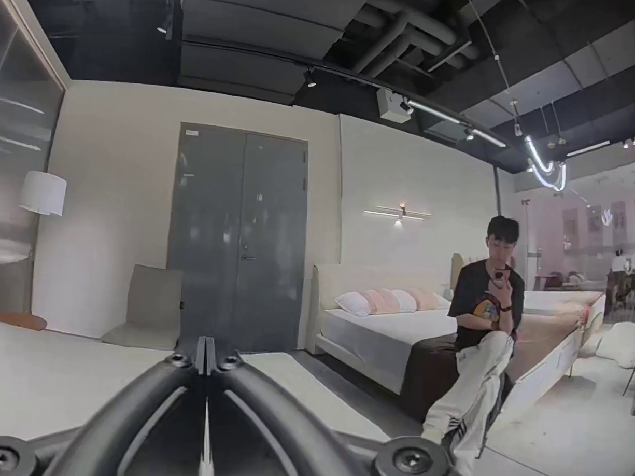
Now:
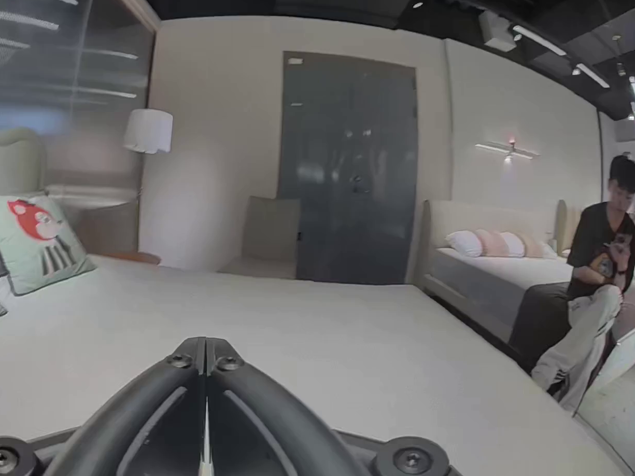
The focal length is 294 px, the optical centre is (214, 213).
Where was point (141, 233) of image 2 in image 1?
[34, 292]
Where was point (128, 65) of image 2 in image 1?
[35, 118]
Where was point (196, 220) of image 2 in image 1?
[87, 284]
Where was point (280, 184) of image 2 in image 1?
[169, 251]
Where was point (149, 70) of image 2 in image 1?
[54, 126]
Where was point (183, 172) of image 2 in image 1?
[76, 236]
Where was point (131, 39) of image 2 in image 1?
[40, 93]
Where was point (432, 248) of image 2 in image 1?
[321, 310]
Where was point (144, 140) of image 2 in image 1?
[38, 202]
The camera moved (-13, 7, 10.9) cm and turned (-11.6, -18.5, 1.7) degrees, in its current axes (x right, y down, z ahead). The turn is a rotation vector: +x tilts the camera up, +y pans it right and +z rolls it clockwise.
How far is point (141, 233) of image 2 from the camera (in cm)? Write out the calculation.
In image 1: (34, 292)
Lens distortion: too large to triangulate
Estimated depth ≈ 301.4 cm
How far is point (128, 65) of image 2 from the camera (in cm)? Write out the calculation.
In image 1: (35, 118)
Lens distortion: too large to triangulate
Estimated depth ≈ 245.3 cm
